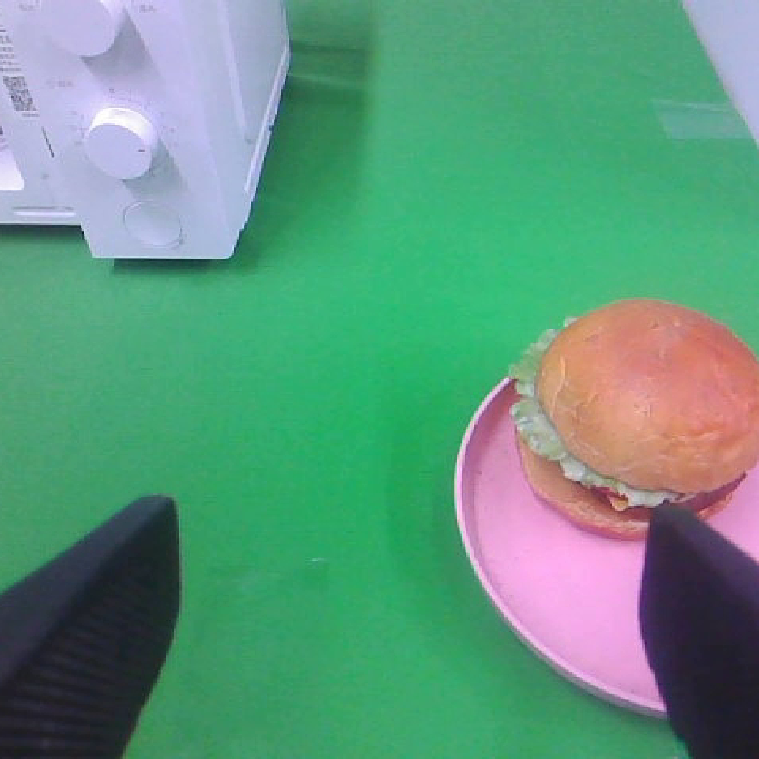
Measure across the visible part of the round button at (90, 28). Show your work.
Real size ≈ 3.6 cm
Edges: (45, 28), (119, 28)
Apparent size = 119 - 45 = 74 px
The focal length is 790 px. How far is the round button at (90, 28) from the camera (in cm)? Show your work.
Distance from the camera = focal length * real size / apparent size = 790 * 3.6 / 74 = 38.4 cm
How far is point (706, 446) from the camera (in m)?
0.341
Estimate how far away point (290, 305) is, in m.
0.504
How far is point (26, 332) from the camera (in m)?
0.485
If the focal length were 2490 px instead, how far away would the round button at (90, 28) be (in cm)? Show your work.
Distance from the camera = focal length * real size / apparent size = 2490 * 3.6 / 74 = 121.1 cm
